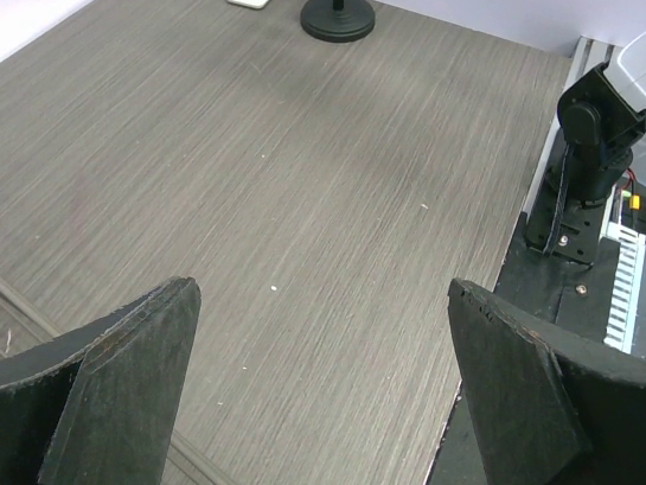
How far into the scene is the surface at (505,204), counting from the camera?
50.5 cm

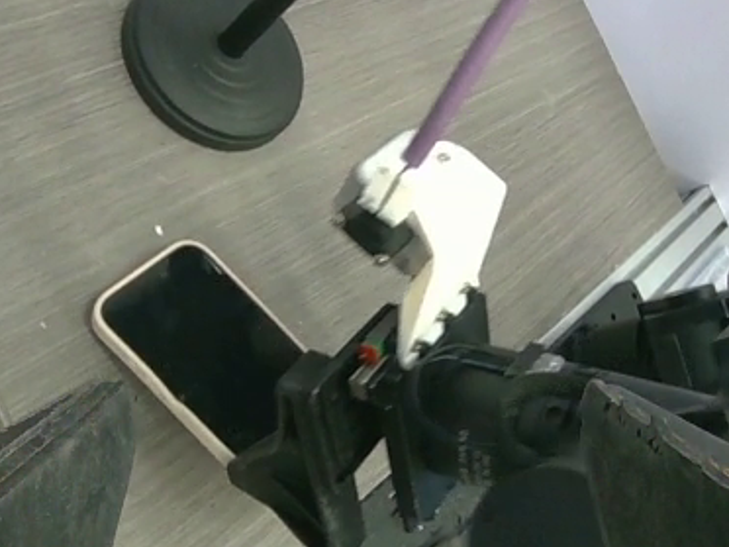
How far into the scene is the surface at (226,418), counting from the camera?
39.7 cm

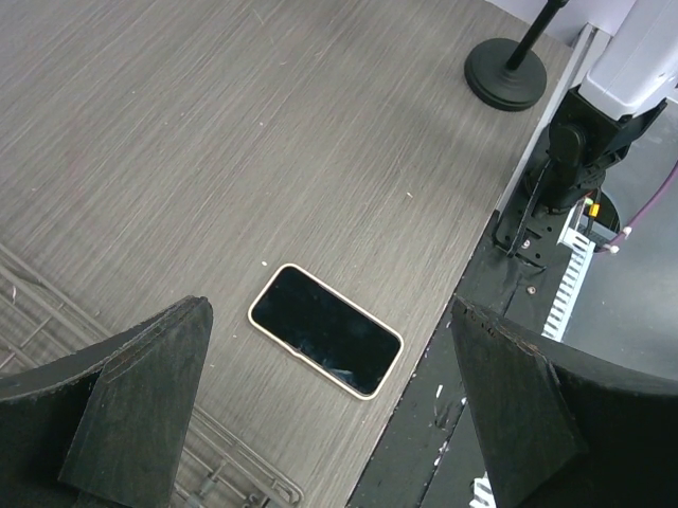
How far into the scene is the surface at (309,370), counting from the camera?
40.9 cm

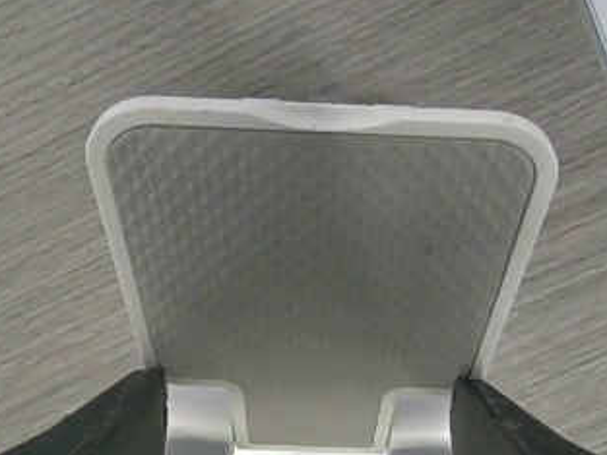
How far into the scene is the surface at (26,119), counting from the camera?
22.2 cm

